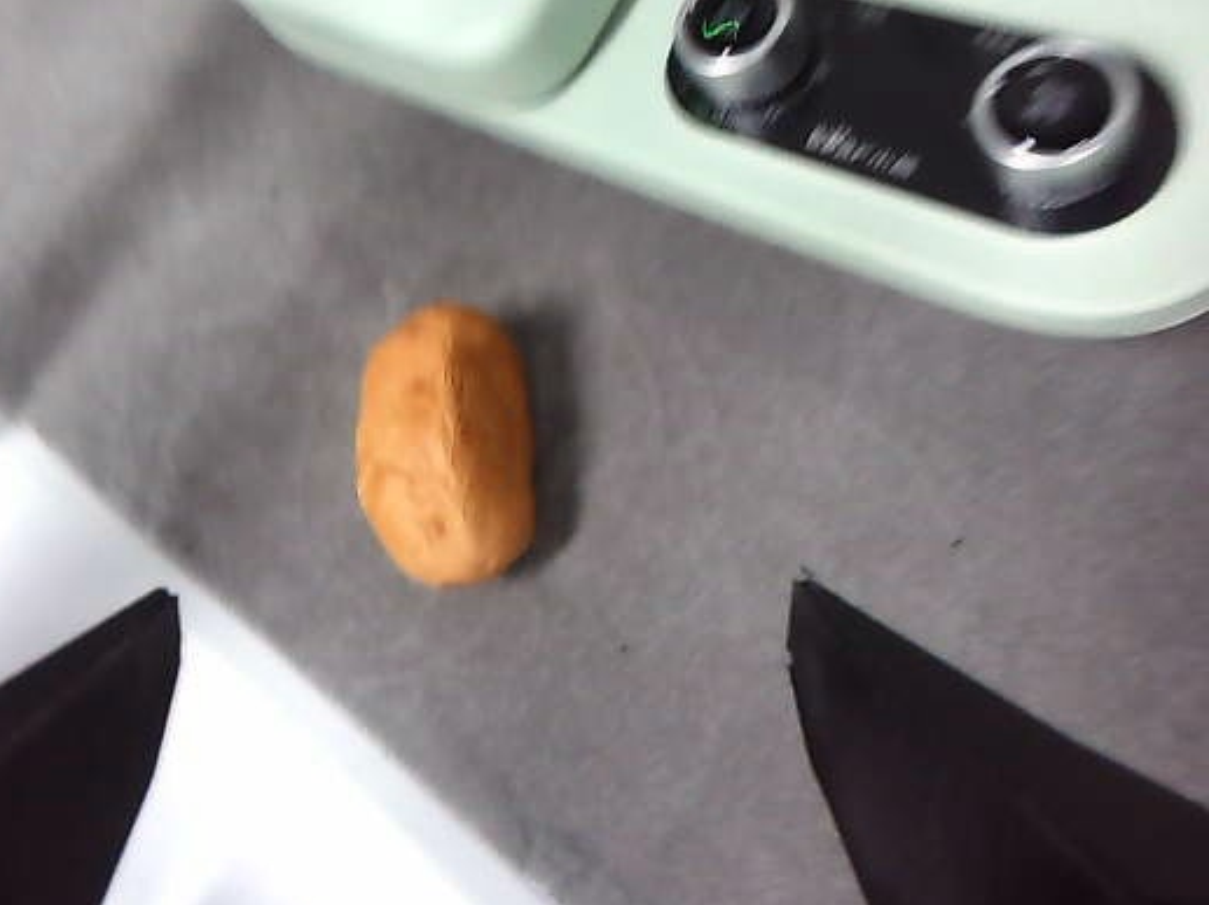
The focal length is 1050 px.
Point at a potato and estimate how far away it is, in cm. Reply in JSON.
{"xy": [450, 445], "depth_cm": 32.6}
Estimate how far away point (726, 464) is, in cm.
32.8
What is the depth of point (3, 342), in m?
0.527
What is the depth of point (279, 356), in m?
0.434
